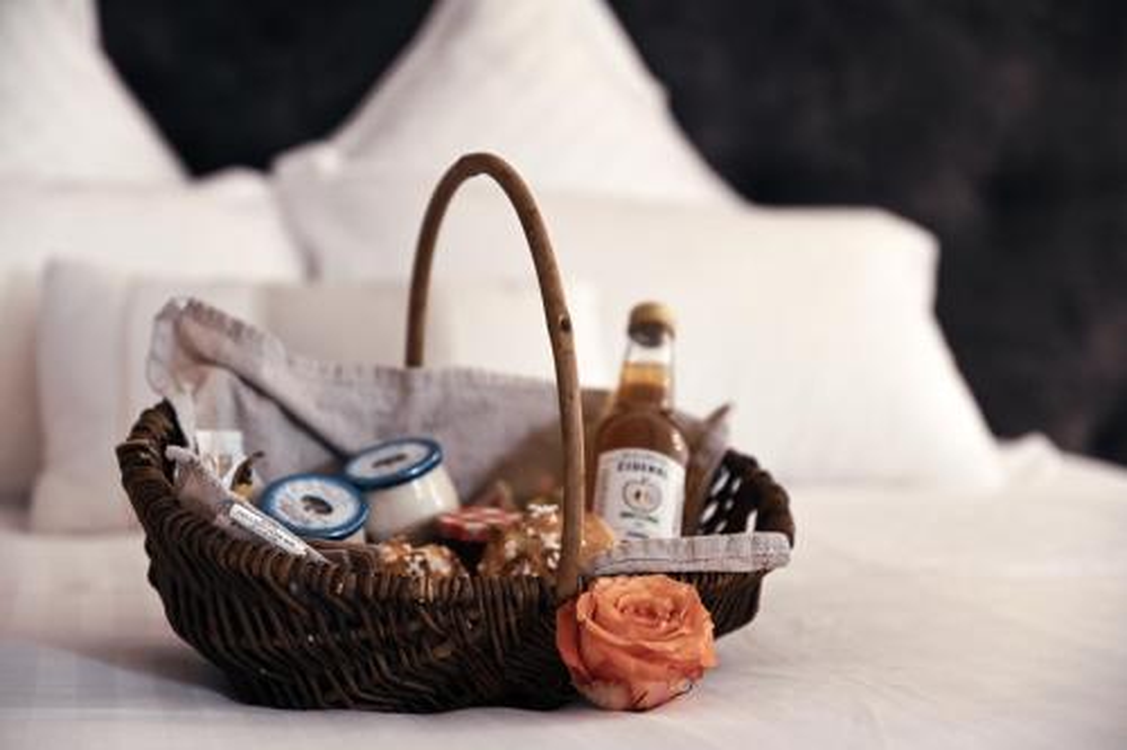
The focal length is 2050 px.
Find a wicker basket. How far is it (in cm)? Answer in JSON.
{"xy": [395, 613], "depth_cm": 114.1}
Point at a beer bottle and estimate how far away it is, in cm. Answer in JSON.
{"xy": [643, 435], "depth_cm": 135.6}
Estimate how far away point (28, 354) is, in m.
1.72
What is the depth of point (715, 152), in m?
2.41
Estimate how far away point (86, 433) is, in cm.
164.8
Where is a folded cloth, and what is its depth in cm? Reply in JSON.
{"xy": [411, 404], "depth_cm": 143.3}
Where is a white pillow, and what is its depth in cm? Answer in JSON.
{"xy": [733, 302], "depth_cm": 191.1}
